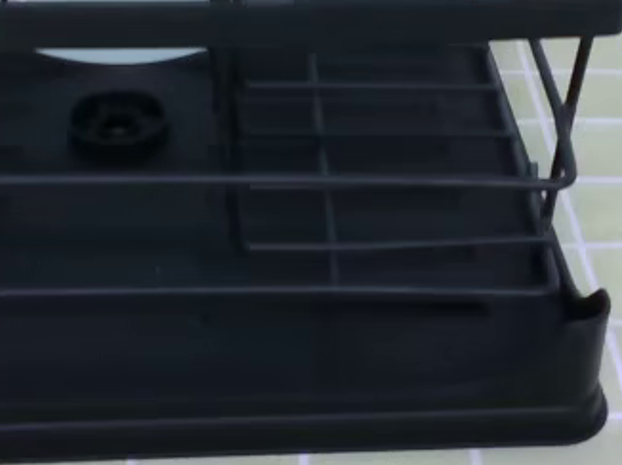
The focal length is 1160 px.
Q: How do the surface at (x=399, y=25) and the surface at (x=75, y=128) compare, which is closer to the camera?
A: The surface at (x=399, y=25).
Q: Camera-to-surface at (x=598, y=71) range? I need it in inches. No need to be exact. Spell it out.
A: Nineteen inches.
Q: The surface at (x=619, y=387) is how far from the camera? I need it in inches. No need to be exact. Spell it out.
A: Thirteen inches.
